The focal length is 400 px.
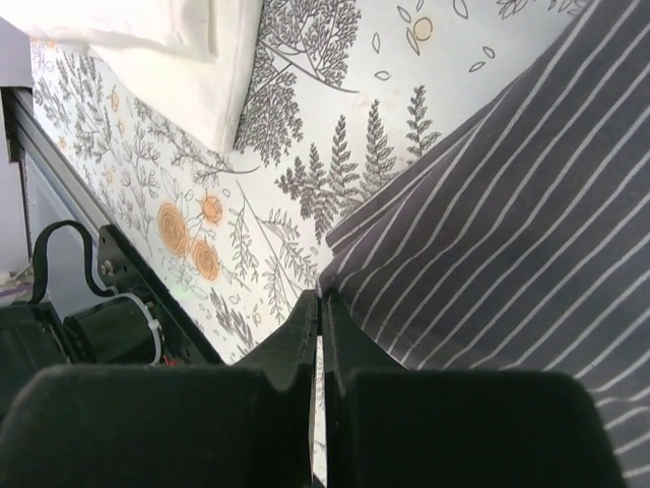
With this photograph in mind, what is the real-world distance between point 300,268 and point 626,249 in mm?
141

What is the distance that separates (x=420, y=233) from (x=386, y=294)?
0.030 m

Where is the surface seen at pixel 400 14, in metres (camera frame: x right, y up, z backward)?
(0.027, 0.085, -0.144)

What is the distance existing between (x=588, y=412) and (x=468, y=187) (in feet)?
0.379

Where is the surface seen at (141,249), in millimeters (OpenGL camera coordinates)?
(-152, -1, -330)

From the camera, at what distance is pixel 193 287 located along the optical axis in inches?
11.41

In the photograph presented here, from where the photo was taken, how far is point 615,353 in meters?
0.126

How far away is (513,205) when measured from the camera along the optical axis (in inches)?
5.25

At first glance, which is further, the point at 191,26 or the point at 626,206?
the point at 191,26

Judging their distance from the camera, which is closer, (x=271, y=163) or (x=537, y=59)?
(x=537, y=59)

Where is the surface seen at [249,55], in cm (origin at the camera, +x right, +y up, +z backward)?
(-3.7, 9.3, -19.2)

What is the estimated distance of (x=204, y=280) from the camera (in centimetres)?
27.7

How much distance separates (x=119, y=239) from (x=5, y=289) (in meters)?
0.329

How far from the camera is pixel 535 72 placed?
0.390 feet

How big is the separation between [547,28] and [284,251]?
149mm

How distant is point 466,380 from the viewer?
0.033 m

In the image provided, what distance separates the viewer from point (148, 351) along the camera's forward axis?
0.313m

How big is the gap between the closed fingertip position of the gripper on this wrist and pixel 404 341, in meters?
0.044

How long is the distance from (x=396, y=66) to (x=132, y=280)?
11.44 inches

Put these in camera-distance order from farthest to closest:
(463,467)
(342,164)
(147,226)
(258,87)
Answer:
1. (147,226)
2. (258,87)
3. (342,164)
4. (463,467)

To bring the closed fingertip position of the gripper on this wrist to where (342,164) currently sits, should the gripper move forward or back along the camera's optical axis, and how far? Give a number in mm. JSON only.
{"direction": "forward", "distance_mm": 28}

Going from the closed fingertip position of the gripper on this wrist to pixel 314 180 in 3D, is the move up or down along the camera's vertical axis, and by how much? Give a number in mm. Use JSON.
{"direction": "up", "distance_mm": 51}

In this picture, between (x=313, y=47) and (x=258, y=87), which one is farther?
(x=258, y=87)

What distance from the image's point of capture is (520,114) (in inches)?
4.89

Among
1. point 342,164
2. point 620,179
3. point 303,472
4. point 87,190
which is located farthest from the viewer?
point 87,190

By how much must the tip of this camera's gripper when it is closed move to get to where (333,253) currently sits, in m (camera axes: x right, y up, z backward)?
(0.005, 0.017, -0.041)

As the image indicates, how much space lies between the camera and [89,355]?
28.4 centimetres
